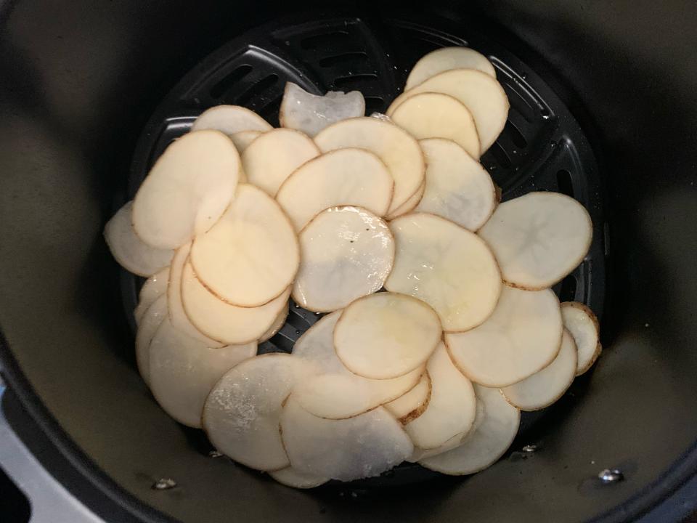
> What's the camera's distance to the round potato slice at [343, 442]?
32.3 cm.
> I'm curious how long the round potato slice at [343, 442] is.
5.5 cm.
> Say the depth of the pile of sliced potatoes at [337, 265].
33.9 cm.
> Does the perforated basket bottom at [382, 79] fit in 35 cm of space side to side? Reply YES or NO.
YES.
